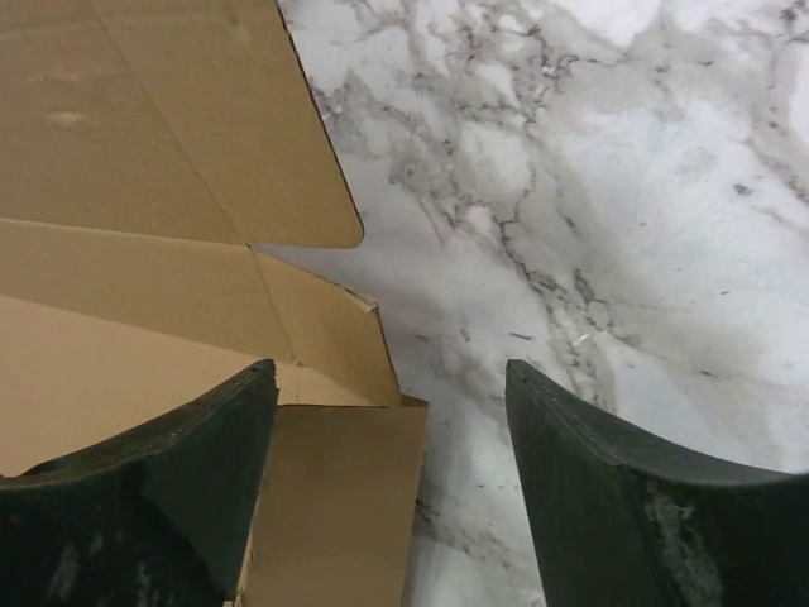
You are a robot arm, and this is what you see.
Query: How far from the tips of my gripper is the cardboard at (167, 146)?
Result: About 9.4 centimetres
